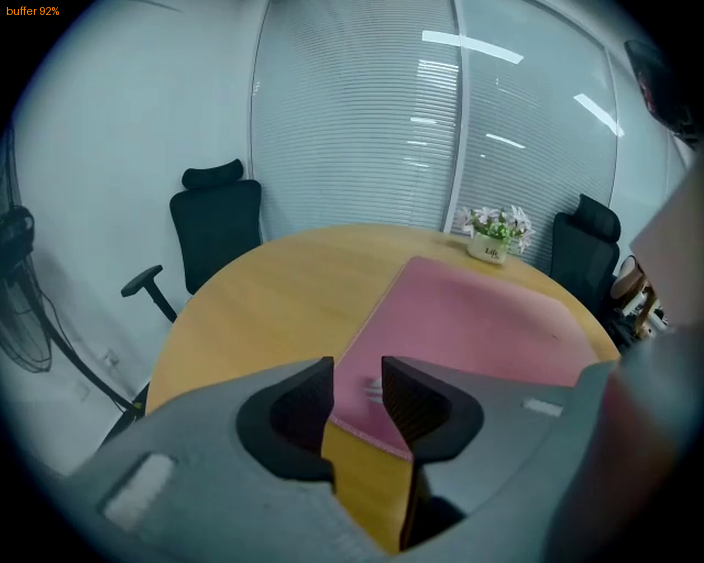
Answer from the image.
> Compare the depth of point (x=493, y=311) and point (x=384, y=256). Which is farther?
point (x=384, y=256)
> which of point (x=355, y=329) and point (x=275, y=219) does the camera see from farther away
point (x=275, y=219)
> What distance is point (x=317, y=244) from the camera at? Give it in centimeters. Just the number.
47.6
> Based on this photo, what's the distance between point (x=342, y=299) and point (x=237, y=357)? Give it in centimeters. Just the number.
16.9
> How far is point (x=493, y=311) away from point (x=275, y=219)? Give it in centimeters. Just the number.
111.2
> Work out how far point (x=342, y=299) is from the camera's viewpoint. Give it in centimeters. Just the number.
26.5
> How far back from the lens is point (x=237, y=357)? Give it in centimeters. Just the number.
15.8
